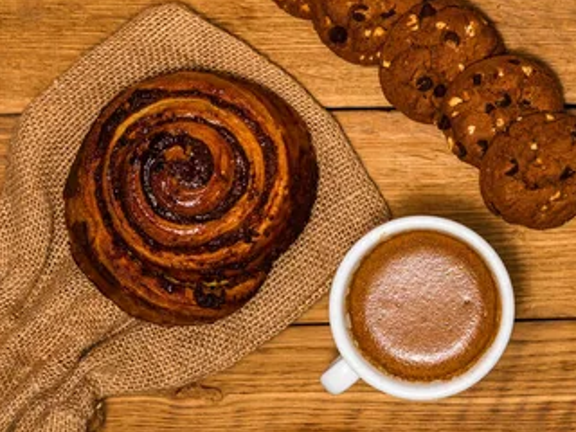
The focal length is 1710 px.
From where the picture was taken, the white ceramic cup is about 771 mm away.
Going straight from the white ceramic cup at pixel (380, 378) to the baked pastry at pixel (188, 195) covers 120 mm.
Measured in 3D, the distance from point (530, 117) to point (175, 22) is 176 mm.
